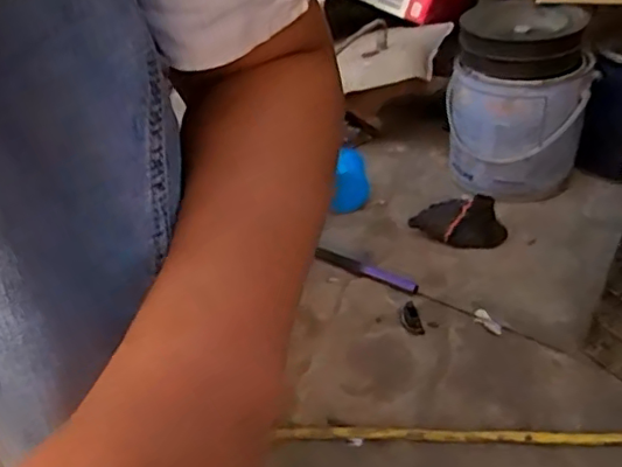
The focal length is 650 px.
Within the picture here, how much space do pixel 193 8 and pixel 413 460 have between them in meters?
0.420

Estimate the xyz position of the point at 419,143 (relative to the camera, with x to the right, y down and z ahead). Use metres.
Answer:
(0.160, -0.132, 0.998)

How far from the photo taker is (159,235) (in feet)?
0.810

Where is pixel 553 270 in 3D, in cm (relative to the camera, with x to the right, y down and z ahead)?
(26.2, 4.3, 72.0)

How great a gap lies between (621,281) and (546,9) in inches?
16.05

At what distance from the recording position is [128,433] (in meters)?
0.145

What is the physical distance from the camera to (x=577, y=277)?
705 millimetres

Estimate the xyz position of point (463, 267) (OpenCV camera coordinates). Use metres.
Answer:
(0.166, 0.040, 0.722)

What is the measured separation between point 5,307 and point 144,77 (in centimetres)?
8.9

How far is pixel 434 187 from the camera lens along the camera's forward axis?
0.855 m

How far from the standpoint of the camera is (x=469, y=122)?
0.807 meters

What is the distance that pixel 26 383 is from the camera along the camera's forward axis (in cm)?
19.0

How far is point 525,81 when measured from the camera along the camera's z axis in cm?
75.9

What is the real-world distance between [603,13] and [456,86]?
21.8 centimetres

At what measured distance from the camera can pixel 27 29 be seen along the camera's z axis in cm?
19.2

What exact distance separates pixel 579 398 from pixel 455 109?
40.0 centimetres

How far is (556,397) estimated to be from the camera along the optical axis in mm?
571
